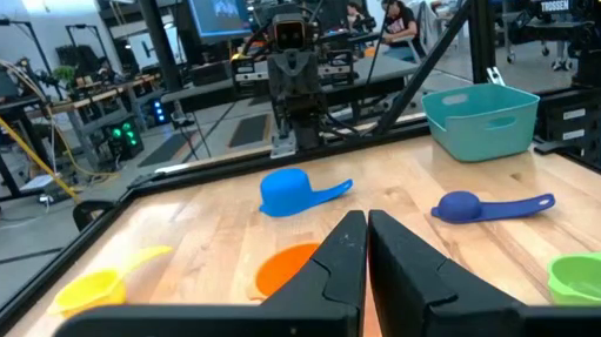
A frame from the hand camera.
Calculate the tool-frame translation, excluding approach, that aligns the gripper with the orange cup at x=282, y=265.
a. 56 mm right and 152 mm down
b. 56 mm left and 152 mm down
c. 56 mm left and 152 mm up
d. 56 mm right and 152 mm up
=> b
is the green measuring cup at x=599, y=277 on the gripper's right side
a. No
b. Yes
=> b
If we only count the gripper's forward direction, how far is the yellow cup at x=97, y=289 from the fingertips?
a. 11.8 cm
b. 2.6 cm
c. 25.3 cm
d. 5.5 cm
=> c
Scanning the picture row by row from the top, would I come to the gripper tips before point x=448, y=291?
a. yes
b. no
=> a
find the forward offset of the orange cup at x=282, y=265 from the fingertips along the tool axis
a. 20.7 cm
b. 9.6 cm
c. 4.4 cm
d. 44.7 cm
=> a
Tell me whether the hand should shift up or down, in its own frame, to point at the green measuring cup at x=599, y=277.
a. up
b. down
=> b
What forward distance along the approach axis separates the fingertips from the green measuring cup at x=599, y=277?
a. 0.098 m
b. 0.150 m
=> b
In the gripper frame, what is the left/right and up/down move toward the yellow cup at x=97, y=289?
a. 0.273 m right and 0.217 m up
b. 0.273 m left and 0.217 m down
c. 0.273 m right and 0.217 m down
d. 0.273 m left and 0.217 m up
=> b
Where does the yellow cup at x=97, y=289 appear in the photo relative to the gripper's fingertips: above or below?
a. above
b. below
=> b
